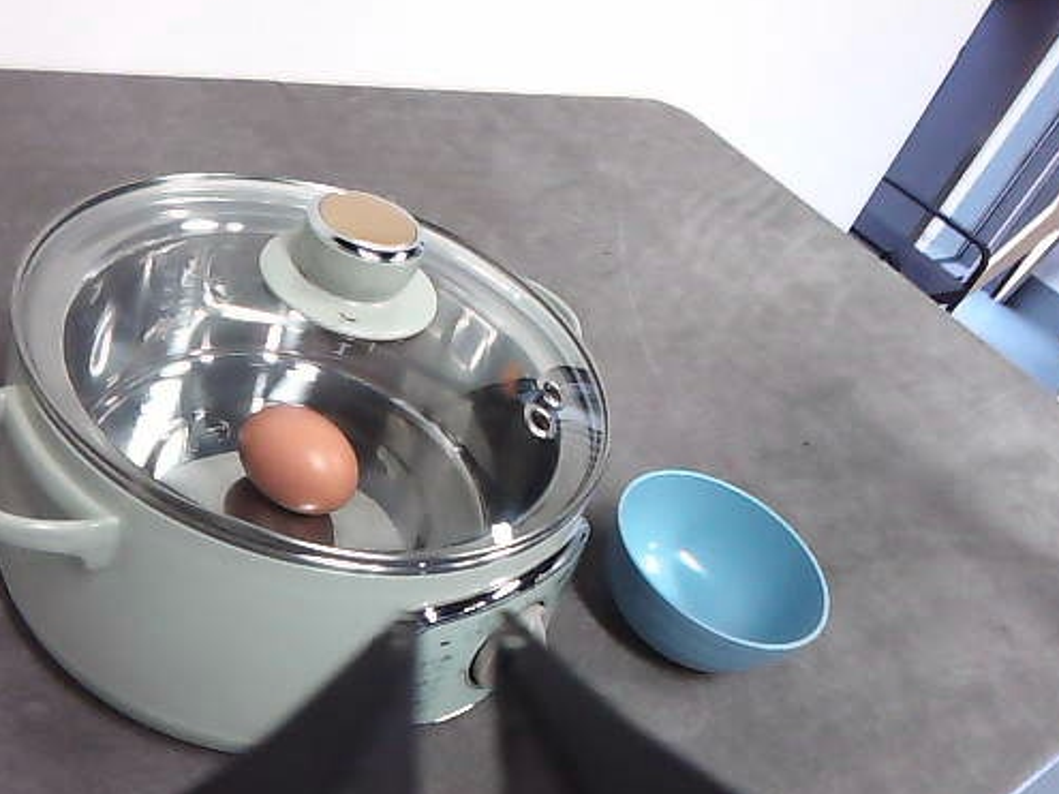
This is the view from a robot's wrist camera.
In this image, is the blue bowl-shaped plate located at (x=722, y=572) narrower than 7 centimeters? no
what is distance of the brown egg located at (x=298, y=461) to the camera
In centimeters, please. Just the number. 41.2
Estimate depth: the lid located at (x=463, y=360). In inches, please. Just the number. 18.7
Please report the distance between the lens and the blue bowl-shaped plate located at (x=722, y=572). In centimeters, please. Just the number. 54.2
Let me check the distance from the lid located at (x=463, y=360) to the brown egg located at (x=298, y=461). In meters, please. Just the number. 0.106
